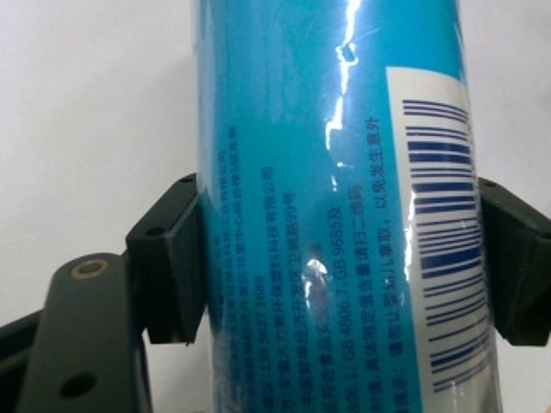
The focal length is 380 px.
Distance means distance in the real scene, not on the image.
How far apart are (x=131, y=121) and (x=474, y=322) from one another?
0.17 m

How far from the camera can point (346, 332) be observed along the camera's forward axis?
0.06 metres

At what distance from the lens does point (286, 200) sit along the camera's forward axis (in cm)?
6.9

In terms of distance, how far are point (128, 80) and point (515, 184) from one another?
0.691 ft

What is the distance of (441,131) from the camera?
0.07 metres

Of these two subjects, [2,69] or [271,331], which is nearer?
[271,331]

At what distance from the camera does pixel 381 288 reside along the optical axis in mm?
65

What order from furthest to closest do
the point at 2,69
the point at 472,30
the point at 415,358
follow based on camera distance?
the point at 472,30
the point at 2,69
the point at 415,358

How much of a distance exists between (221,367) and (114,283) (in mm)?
27

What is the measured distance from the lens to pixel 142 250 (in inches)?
2.96

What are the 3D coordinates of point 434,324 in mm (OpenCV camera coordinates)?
(29, 22, 66)

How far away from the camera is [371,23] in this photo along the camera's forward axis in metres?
0.07

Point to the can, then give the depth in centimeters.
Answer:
(333, 207), 6.7 centimeters

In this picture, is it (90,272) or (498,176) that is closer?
(90,272)

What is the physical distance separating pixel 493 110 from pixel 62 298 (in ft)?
0.73

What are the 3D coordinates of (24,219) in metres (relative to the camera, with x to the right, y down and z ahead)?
(-0.110, 0.006, 0.174)

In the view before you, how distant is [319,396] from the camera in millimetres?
64

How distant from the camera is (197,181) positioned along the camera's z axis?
0.10 metres
